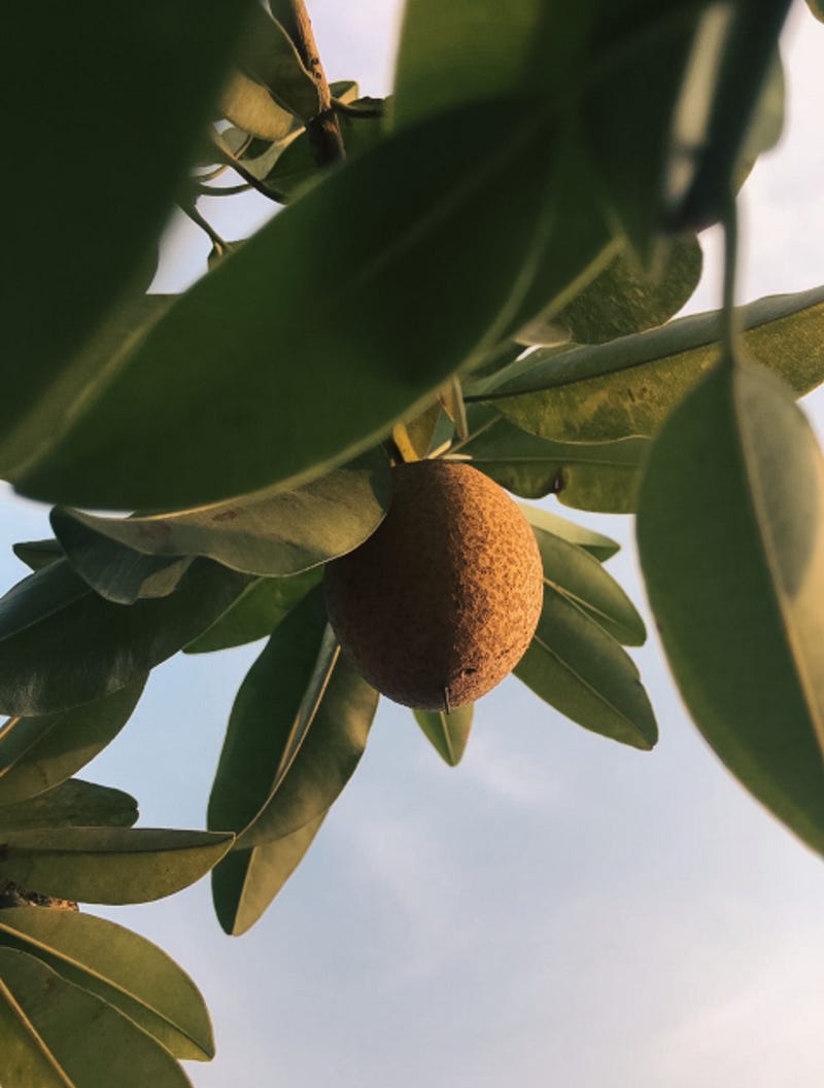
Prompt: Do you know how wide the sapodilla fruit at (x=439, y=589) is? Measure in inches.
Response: 2.1 in

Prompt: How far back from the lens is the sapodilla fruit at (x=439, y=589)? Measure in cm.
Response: 46.9 cm

